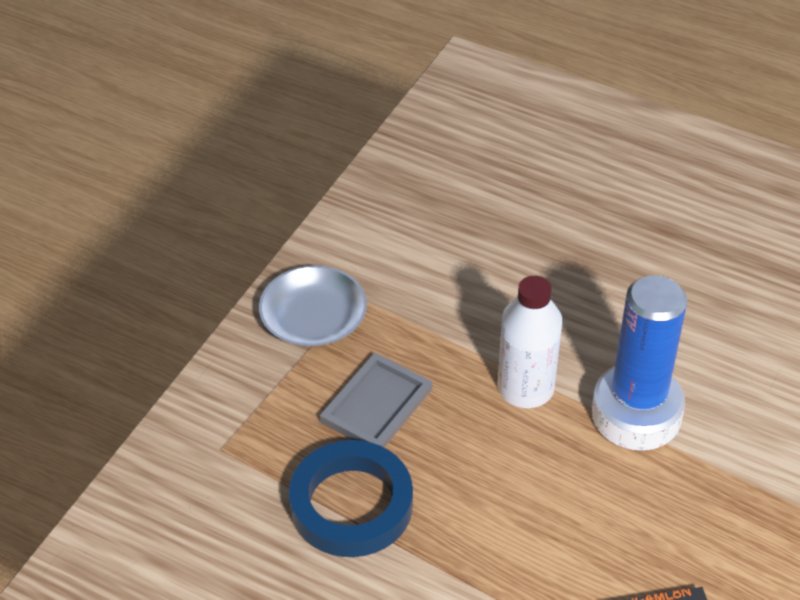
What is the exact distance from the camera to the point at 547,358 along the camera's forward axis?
1.403 metres

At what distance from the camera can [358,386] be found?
146.6 cm

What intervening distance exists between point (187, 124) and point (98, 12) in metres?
0.434

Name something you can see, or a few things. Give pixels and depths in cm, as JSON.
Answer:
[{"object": "bottle", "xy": [529, 345], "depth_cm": 138.3}]

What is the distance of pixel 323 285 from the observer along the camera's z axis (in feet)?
5.084

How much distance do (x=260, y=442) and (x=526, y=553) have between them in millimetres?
273

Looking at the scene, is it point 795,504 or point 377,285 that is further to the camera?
point 377,285

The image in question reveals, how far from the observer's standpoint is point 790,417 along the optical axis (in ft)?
4.740

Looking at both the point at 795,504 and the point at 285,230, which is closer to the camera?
the point at 795,504

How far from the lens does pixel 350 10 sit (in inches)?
129.82

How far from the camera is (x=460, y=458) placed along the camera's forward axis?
4.631 feet

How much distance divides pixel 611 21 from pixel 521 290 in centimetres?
202.5

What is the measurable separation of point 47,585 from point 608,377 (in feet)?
1.793

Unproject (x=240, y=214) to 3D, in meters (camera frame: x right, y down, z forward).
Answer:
(-0.303, -0.163, 2.875)

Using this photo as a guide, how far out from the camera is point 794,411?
145.0cm

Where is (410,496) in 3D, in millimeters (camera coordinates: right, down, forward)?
(9, 176, 1354)

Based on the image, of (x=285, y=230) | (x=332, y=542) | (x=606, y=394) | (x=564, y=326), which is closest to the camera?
(x=332, y=542)

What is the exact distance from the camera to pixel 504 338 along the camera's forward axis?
1.400 meters
